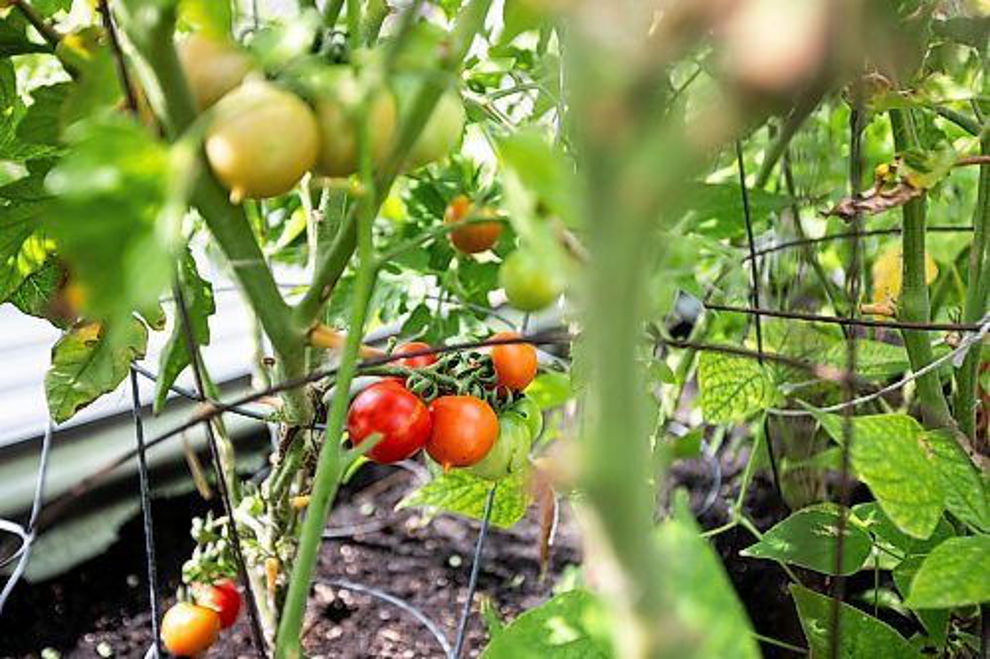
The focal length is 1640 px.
Measured across, the red tomato at pixel (389, 422) comes to 1.4in.
The true length of the cluster of tomatoes at pixel (297, 125), not its pixel size, is 3.6in.
To fit around the thick green stalk at pixel (919, 293), the fingers should spread 0.7in.
distance from the ripening tomato at pixel (262, 141) to the thick green stalk at pixel (919, 293) is roughly 19.7in
From the image, the width of the ripening tomato at pixel (262, 141) is estimated at 1.5in.
